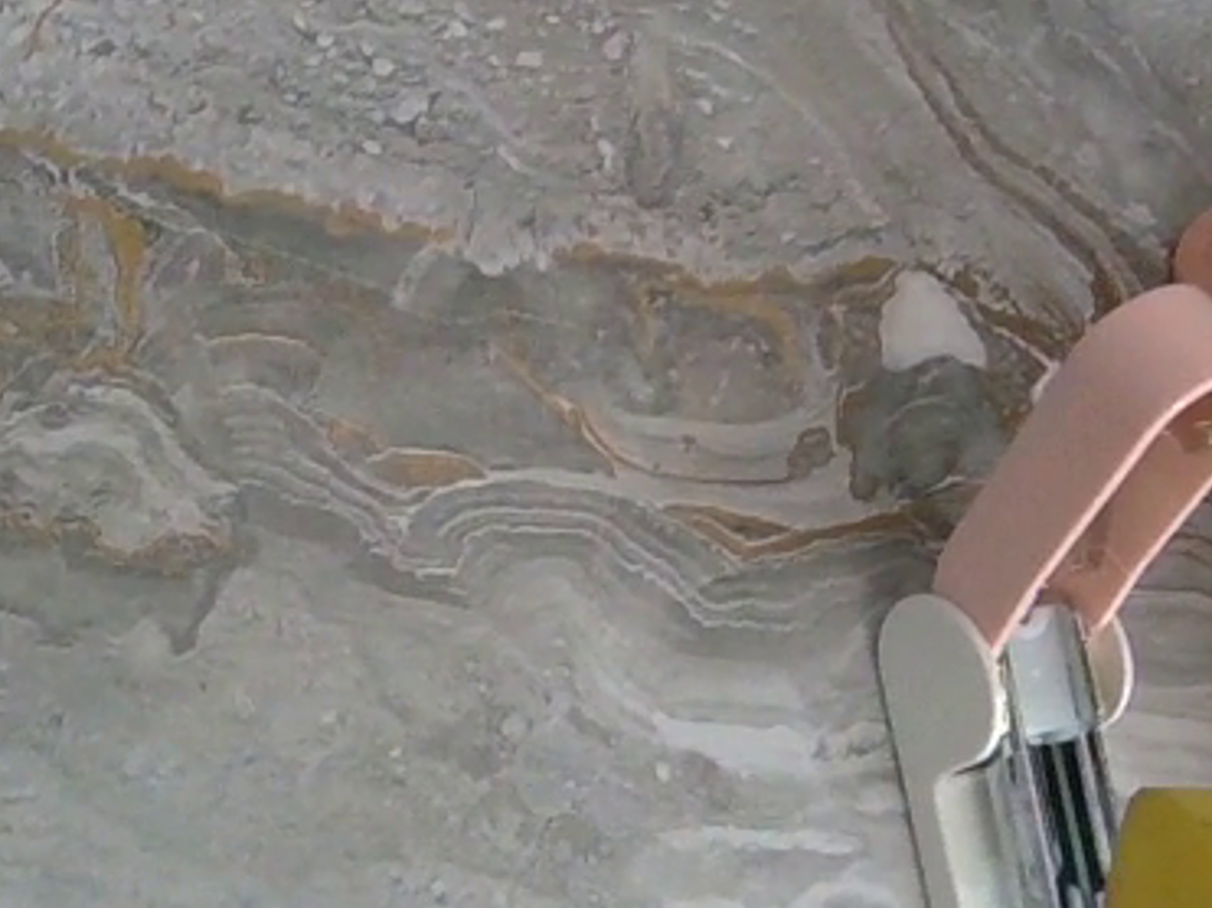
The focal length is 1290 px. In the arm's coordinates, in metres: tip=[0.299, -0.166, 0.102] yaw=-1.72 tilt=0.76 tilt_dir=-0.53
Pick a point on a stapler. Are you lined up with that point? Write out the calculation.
Stapler: at (1007, 674)
Spot straight below the gripper: (288, 790)
Error right in the picture ~ 0.100 m
Error up in the picture ~ 0.015 m
Picture right, in the arm's axes = (cos(yaw), sin(yaw)) = (cos(-1.72), sin(-1.72)) = (-0.149, -0.989)
Picture up, in the arm's axes = (-sin(yaw), cos(yaw)) = (0.989, -0.149)
Move = error right * picture right + error up * picture up = 0.100 * (-0.149, -0.989) + 0.015 * (0.989, -0.149) = (0.000, -0.101) m
Target = tip + move = (0.299, -0.166) + (0.000, -0.101) = (0.299, -0.267) m
Distance to move = sqrt(0.000**2 + (-0.101)**2) = 0.101 m
Lined up (within 0.02 m)? 0.101 >= 0.02, so no
